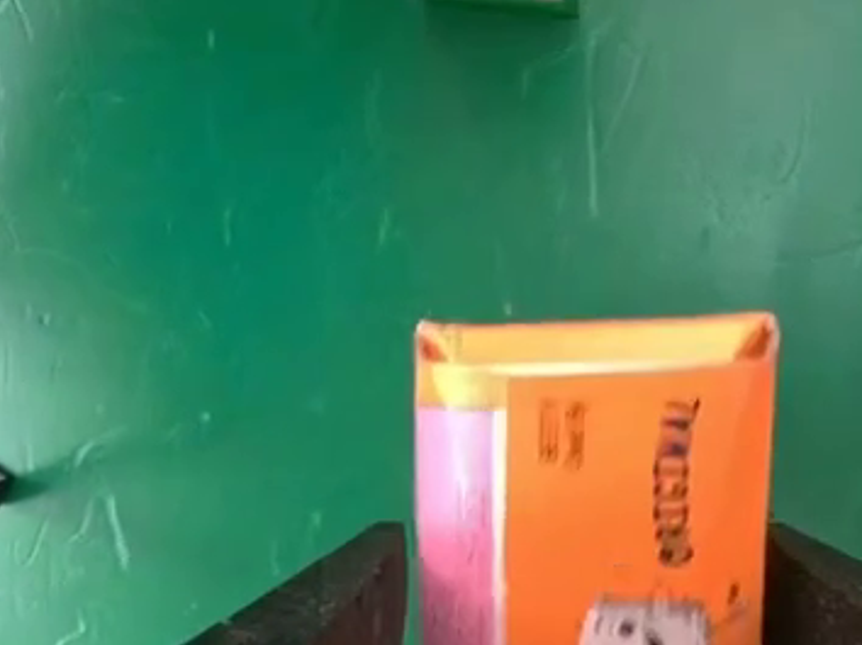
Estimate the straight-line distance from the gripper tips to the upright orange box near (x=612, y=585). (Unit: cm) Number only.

2.3

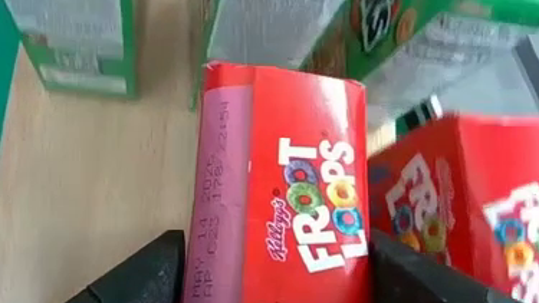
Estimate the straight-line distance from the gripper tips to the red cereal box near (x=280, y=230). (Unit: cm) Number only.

2.0

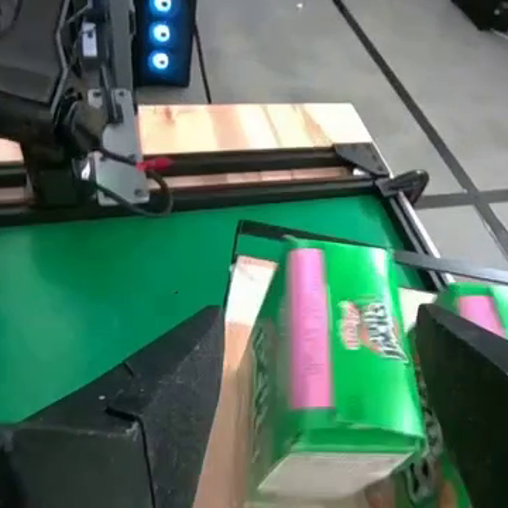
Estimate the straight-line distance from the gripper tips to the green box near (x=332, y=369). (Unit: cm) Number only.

2.8

